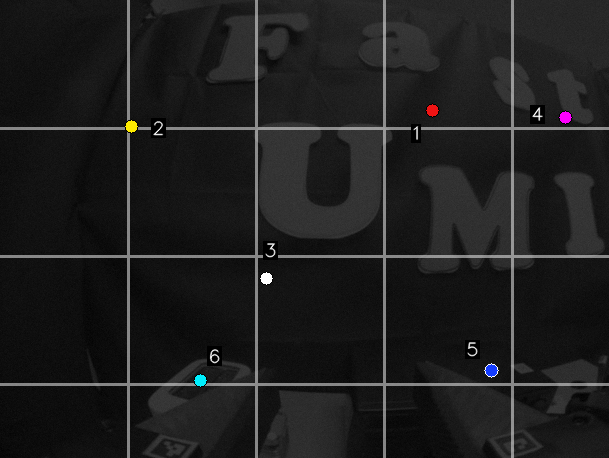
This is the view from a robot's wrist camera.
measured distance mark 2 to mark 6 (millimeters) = 773
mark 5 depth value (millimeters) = 410
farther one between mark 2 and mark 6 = mark 2
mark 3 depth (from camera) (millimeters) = 719
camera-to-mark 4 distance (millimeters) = 738
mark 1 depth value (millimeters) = 761
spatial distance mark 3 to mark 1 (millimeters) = 693
